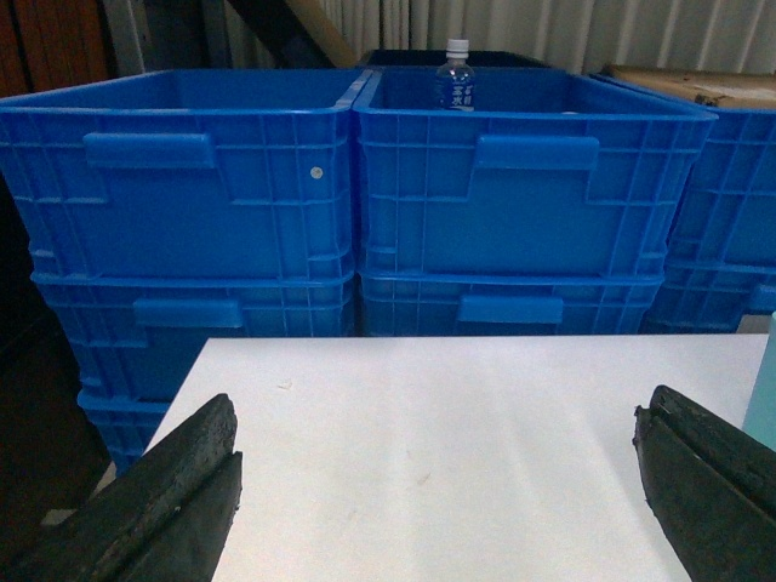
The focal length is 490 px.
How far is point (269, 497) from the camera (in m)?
0.332
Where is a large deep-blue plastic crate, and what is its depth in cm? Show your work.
Pixel: (555, 181)
Opposite edges: (362, 171), (687, 174)
Apparent size = √((687 − 362)² + (174 − 171)²) = 325 px
True size ≈ 30.1 cm
Distance from the camera = focal length × true size ÷ apparent size = 490 × 30.1 ÷ 325 = 45.4 cm
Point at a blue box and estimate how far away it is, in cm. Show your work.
Pixel: (434, 303)
Opposite edges: (363, 304), (650, 304)
Apparent size = 650 − 363 = 287 px
True size ≈ 30.4 cm
Distance from the camera = focal length × true size ÷ apparent size = 490 × 30.4 ÷ 287 = 51.9 cm
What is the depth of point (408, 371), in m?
0.452
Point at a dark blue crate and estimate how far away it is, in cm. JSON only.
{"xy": [705, 297], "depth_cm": 54.7}
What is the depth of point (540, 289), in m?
0.503
